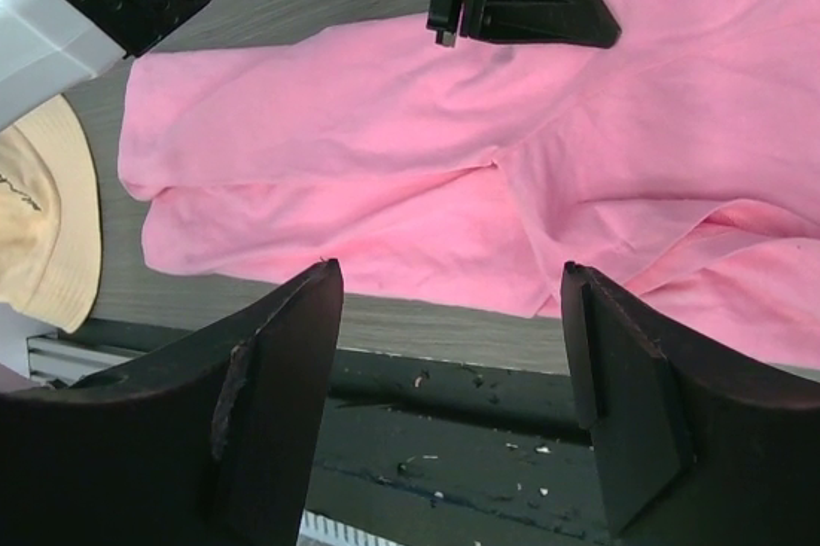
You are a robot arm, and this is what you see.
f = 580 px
Is the pink cloth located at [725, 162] right of the gripper or left of it? Right
How far away along the pointing direction is the pink cloth from the gripper fingertips? [millimetres] 124 millimetres
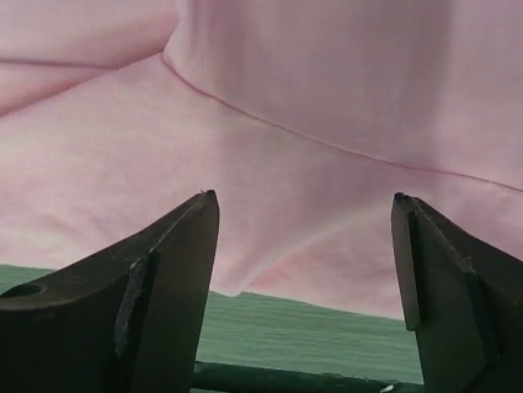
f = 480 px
How far away along the pointing direction is the pink cloth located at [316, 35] from the gripper fingertips? [millimetres] 46 millimetres
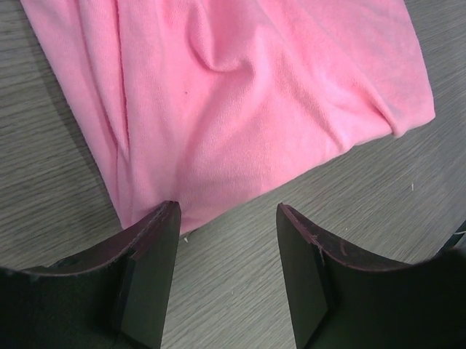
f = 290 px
How far away along the pointing direction is the pink cloth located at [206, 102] from the gripper fingertips? [millimetres] 38 millimetres
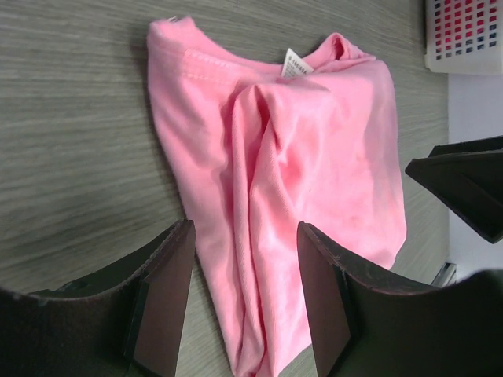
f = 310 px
How far away along the pointing direction is the white label from the gripper fingertips? [millimetres] 134 millimetres
